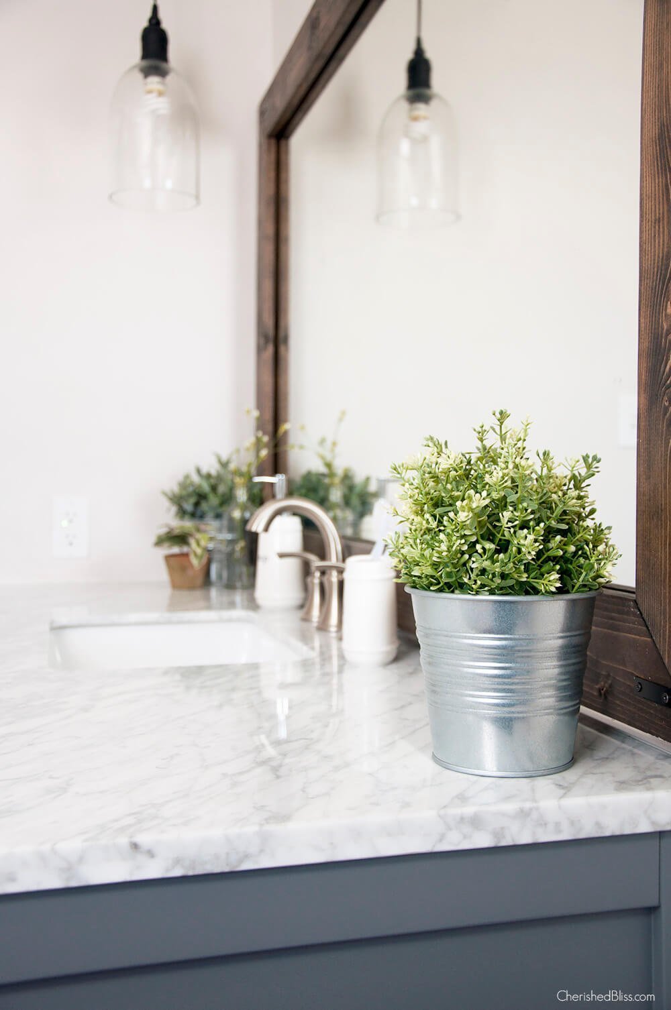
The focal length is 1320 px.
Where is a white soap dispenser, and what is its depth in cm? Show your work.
Position in the image: (273, 568)
Endpoints: (279, 474), (279, 609)
Span in pixels = 609 - 474 = 135 px
Actual span ≈ 18.2 cm
Depth = focal length · actual span / span in pixels = 1320 · 18.2 / 135 = 178.0 cm
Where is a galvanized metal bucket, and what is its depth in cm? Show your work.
Position in the image: (502, 679)
Endpoints: (496, 596), (512, 776)
Span in pixels = √((512 - 496)² + (776 - 596)²) = 181 px
Actual span ≈ 14.4 cm
Depth = focal length · actual span / span in pixels = 1320 · 14.4 / 181 = 105.0 cm
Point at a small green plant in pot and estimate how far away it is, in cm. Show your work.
Position in the image: (502, 595)
Endpoints: (496, 413), (508, 774)
Span in pixels = √((508 - 496)² + (774 - 413)²) = 361 px
Actual span ≈ 28.7 cm
Depth = focal length · actual span / span in pixels = 1320 · 28.7 / 361 = 104.9 cm
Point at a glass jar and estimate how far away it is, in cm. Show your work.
Position in the image: (231, 544)
Endpoints: (229, 588), (237, 486)
Span in pixels = √((237 - 229)² + (588 - 486)²) = 102 px
Actual span ≈ 15.2 cm
Depth = focal length · actual span / span in pixels = 1320 · 15.2 / 102 = 196.7 cm
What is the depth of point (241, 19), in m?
2.13
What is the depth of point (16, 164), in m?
1.99
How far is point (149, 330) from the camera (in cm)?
206.0
